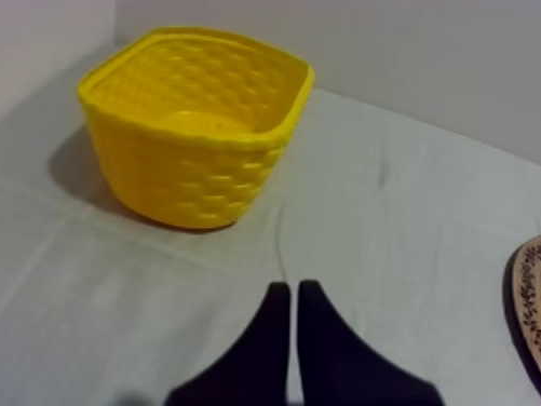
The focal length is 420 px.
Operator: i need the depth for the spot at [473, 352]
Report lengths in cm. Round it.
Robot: It's roughly 33cm from the lens.
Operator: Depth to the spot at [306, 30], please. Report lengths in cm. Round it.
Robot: Its depth is about 62cm.
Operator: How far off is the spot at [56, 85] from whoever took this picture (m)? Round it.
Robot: About 0.53m.
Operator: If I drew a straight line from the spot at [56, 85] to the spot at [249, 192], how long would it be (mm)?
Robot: Close to 377mm.
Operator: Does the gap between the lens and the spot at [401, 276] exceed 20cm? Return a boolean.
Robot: True
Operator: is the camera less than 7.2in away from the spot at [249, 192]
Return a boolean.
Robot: False
